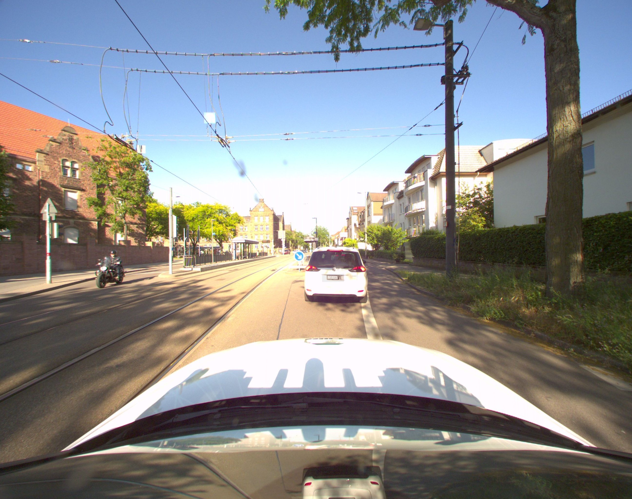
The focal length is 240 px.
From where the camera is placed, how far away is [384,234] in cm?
2902

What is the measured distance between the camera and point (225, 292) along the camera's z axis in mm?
8698

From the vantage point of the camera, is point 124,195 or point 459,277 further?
point 124,195

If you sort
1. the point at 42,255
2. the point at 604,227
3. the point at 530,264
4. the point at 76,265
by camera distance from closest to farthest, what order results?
the point at 530,264, the point at 604,227, the point at 42,255, the point at 76,265

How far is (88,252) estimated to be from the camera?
20.1m

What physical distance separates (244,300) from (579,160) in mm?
8474

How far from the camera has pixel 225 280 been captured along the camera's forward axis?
12559mm

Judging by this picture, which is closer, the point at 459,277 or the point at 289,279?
the point at 459,277

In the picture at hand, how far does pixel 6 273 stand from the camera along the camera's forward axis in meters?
14.2

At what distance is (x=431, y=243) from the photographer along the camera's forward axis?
52.1 ft

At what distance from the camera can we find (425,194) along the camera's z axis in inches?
1000

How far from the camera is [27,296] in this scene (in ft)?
28.8

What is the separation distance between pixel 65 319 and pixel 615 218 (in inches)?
558

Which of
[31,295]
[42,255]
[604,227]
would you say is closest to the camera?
[604,227]

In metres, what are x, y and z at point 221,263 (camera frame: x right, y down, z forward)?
(-9.88, 1.52, 23.62)

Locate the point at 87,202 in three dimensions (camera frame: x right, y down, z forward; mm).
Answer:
(-28481, -5513, 28940)

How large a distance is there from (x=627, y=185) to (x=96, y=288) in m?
22.9

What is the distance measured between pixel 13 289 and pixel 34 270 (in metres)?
8.87

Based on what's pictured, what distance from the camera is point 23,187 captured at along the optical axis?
27.6m

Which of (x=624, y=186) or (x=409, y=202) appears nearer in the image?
(x=624, y=186)

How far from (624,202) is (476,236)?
5.50 meters

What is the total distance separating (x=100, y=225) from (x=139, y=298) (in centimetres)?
3616

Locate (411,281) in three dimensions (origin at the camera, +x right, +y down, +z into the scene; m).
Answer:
(4.00, 1.44, 10.37)
